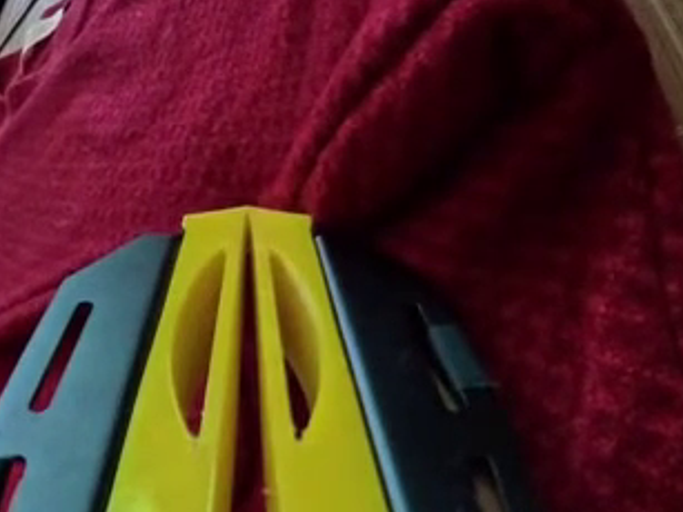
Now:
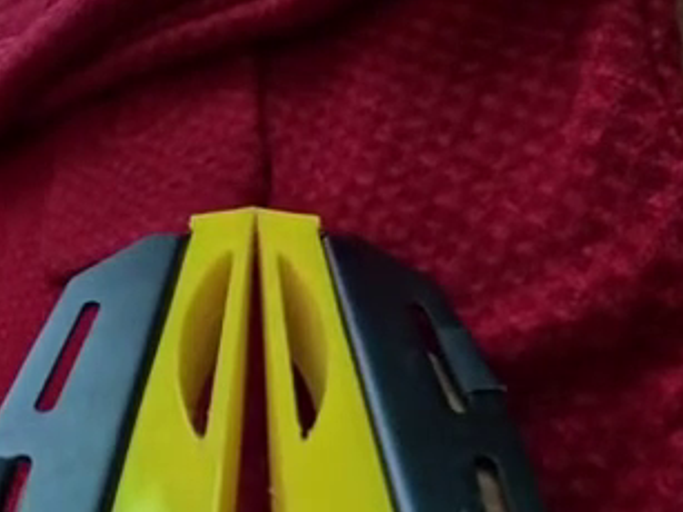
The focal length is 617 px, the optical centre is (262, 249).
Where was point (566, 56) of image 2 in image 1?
[562, 342]
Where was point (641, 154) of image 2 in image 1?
[663, 484]
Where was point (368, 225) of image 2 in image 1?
out of view
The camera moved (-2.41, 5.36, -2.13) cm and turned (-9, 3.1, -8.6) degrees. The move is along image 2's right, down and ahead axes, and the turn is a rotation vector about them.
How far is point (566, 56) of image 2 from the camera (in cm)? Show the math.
Match in image 1: (562, 342)
Lens distortion: too large to triangulate
Estimated depth ≈ 13.3 cm
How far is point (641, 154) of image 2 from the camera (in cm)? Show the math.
Match in image 1: (663, 484)
Lens distortion: too large to triangulate
Estimated depth ≈ 11.6 cm
